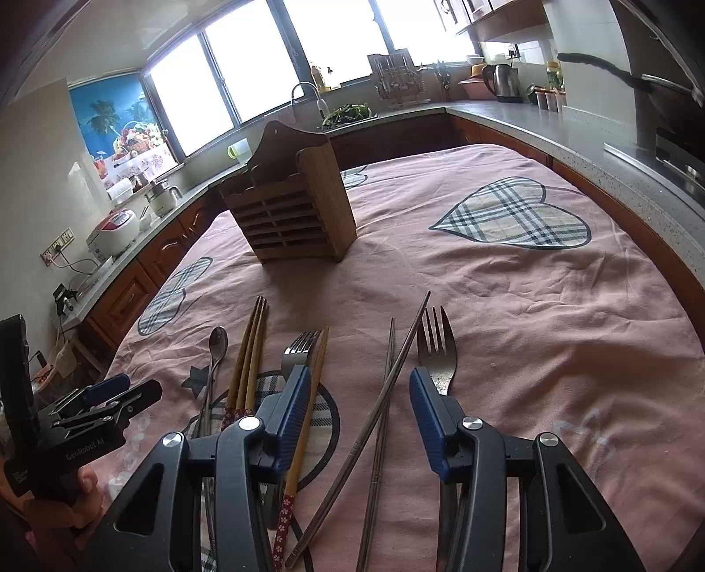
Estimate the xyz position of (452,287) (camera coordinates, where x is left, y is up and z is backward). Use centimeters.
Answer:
(-8.5, 1.3, -23.4)

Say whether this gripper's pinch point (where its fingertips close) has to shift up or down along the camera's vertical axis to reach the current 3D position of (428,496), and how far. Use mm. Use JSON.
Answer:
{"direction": "down", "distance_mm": 74}

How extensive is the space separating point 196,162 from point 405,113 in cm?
177.4

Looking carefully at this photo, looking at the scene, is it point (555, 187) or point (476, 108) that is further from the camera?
point (476, 108)

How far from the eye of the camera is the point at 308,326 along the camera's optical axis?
10.00 inches

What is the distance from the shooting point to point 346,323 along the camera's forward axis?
0.243 meters

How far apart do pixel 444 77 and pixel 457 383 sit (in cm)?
177.5

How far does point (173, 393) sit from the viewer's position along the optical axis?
0.776ft

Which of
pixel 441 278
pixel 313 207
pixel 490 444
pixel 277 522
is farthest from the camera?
pixel 313 207

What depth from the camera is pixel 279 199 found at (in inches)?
11.32

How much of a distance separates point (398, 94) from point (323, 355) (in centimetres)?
169.4

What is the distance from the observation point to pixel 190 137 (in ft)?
5.786

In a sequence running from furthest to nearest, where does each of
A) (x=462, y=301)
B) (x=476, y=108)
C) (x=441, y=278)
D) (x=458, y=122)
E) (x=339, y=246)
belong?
(x=458, y=122)
(x=476, y=108)
(x=339, y=246)
(x=441, y=278)
(x=462, y=301)

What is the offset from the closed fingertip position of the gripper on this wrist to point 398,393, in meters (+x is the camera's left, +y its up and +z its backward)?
(-0.026, -0.026, -0.049)

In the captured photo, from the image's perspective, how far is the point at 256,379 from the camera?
22.2cm

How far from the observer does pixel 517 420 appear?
0.132 metres

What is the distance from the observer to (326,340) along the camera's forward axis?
232 millimetres

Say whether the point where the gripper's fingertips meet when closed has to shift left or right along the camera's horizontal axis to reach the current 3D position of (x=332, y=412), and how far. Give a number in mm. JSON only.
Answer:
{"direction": "left", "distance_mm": 19}

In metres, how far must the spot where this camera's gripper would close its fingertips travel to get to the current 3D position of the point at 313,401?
0.080

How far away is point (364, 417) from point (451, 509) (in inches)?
3.39

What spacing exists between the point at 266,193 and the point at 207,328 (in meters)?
0.180

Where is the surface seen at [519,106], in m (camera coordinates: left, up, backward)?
(-0.675, 0.820, -0.762)

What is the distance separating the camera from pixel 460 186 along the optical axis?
386mm

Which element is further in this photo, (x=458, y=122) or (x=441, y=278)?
(x=458, y=122)

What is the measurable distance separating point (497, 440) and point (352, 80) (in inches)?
83.33

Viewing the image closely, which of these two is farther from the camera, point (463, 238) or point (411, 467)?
point (463, 238)

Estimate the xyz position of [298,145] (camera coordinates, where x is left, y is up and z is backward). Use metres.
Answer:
(0.074, 0.194, -0.290)
